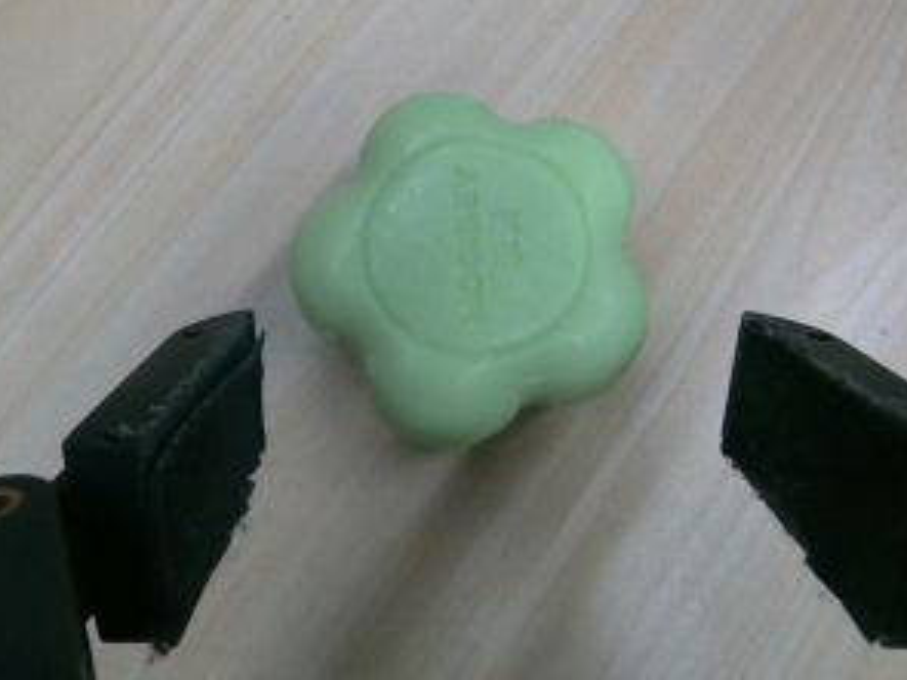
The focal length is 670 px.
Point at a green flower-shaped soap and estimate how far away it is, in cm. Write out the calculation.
Location: (465, 275)
Opposite edges: (374, 127), (589, 392)
Apparent span = √((589 − 374)² + (392 − 127)²) = 341 px
Physical span ≈ 6.0 cm
Distance from the camera = focal length × physical span ÷ apparent span = 670 × 6.0 ÷ 341 = 11.8 cm
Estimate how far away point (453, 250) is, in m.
0.111
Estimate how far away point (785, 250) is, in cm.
14.7
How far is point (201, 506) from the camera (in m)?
0.074
